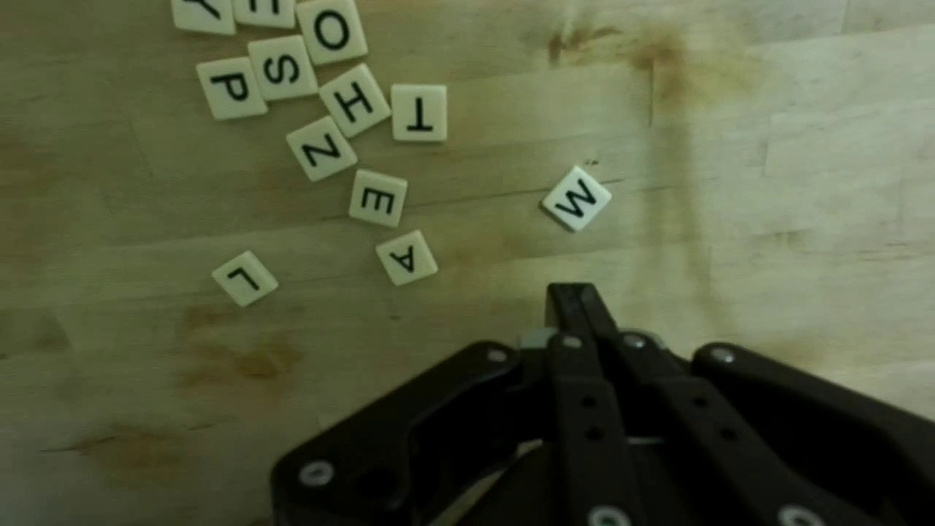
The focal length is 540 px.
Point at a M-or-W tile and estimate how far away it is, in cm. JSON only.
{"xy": [576, 199], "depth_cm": 19.8}
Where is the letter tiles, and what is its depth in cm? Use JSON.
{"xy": [282, 67], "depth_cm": 17.6}
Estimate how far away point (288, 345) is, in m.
0.231
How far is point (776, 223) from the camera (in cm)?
20.5
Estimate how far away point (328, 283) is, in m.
0.217
